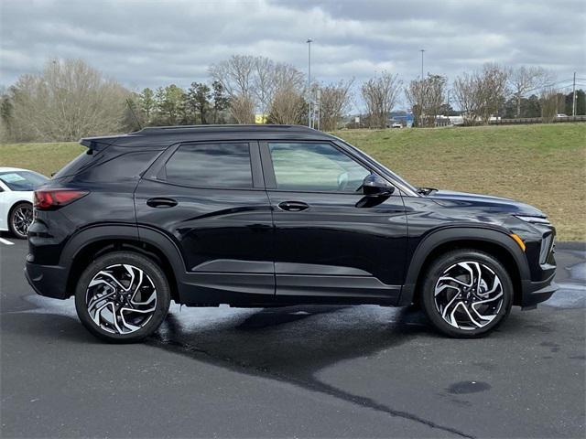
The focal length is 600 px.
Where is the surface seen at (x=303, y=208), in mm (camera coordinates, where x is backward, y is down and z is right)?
(-4938, -94, 86)

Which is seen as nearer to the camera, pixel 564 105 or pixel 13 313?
pixel 13 313

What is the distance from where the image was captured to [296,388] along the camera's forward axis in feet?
13.5

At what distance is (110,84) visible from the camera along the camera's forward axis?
50.7m

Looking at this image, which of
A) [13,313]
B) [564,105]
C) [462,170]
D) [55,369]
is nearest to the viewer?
[55,369]

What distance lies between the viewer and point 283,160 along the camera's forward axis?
512 centimetres

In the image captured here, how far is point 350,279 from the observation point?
4.96 metres

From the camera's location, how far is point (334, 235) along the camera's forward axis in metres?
4.92

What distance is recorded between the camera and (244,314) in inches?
237

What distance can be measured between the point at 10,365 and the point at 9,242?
694 centimetres

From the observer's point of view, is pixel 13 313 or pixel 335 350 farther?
pixel 13 313

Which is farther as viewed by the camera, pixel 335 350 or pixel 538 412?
pixel 335 350

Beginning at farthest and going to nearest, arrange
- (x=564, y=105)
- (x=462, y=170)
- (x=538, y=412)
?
(x=564, y=105) > (x=462, y=170) > (x=538, y=412)

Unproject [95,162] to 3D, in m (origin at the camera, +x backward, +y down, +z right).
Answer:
(-5.16, -0.49, -1.69)

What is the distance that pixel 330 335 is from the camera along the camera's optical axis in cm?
530

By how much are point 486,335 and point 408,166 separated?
57.8 ft

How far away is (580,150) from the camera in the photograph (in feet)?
69.5

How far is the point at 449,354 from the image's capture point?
476 cm

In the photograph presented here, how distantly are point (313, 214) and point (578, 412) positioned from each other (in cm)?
234

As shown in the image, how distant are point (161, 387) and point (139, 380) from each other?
23 centimetres

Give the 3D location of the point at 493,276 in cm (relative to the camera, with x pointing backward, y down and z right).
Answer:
(-504, 48, 167)

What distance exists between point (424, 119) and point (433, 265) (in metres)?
27.8

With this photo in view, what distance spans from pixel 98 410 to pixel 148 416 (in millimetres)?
354
